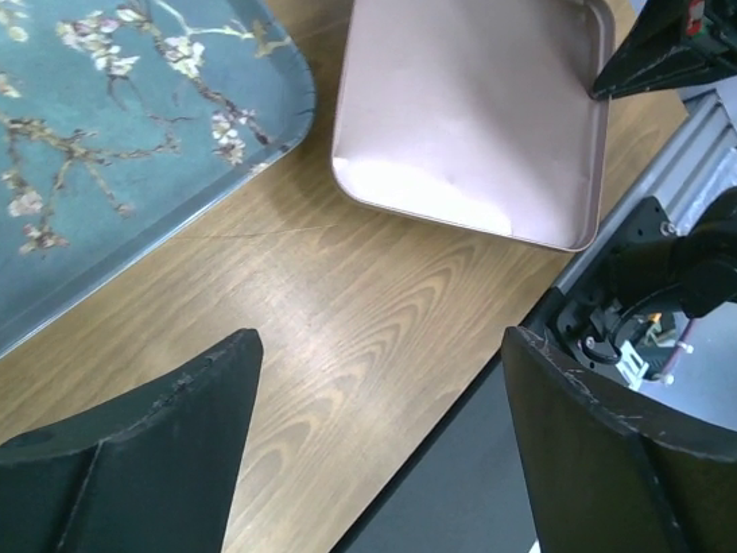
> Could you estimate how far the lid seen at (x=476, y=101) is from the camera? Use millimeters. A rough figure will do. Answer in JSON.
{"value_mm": 327}
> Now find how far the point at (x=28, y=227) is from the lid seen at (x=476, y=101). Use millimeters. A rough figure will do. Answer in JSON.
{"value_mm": 258}
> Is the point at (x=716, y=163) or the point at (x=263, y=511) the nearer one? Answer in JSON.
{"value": "point at (x=263, y=511)"}
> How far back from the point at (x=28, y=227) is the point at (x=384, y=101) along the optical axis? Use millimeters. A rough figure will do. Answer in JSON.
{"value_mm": 42}
